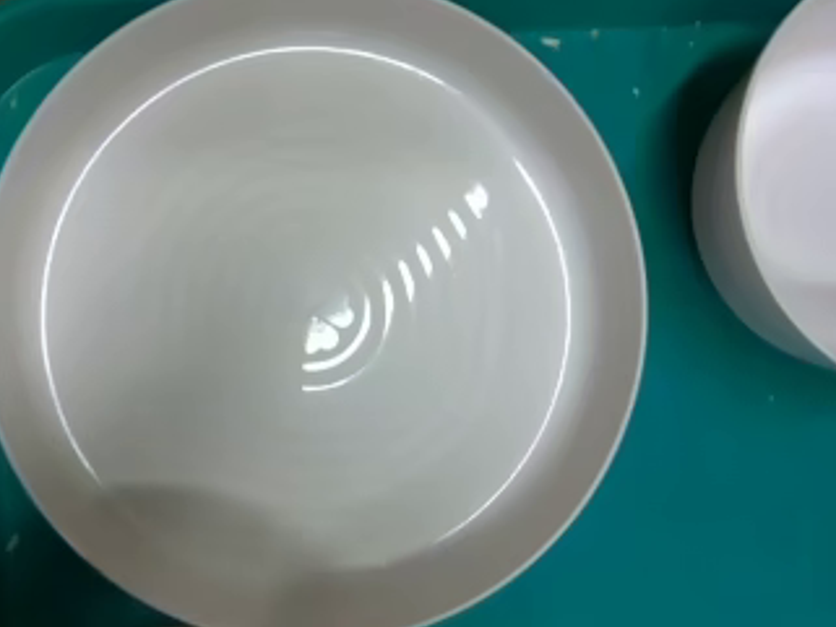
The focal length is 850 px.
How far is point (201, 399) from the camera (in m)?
0.25
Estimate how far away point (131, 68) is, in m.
0.23
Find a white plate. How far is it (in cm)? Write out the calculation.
Position in the image: (311, 295)
Opposite edges: (74, 72), (547, 545)
Apparent size = √((547 - 74)² + (545 - 72)²) = 669 px
Physical size ≈ 18.5 cm
Distance = focal length · physical size / apparent size = 850 · 18.5 / 669 = 23.5 cm
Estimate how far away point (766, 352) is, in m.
0.26
